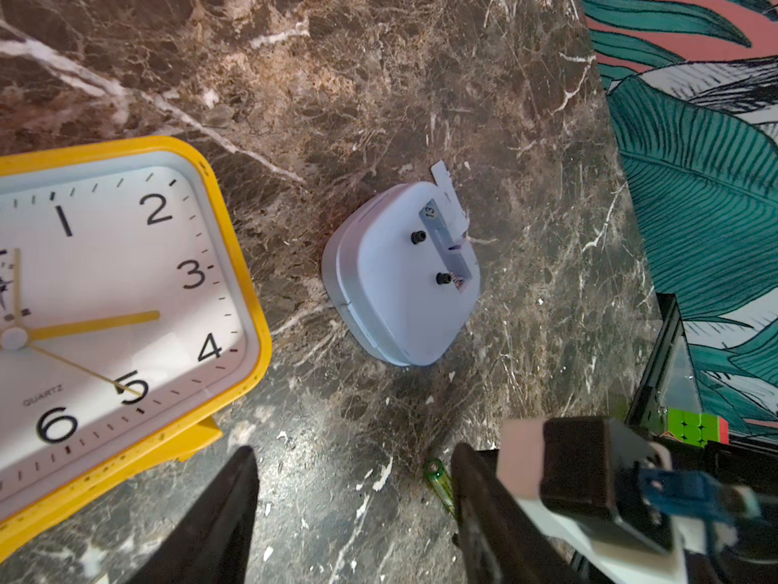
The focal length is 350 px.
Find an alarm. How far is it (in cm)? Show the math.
Position in the image: (401, 277)
Edges: (370, 199), (450, 346)
Size in pixels = √((450 - 370)² + (346 - 199)²) = 167 px
True size ≈ 9.5 cm
Distance = focal length · true size / size in pixels = 350 · 9.5 / 167 = 19.9 cm
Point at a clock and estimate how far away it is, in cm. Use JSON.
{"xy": [27, 314], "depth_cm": 11.1}
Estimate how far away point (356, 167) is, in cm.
22.9
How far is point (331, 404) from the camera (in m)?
0.206
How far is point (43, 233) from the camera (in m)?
0.115
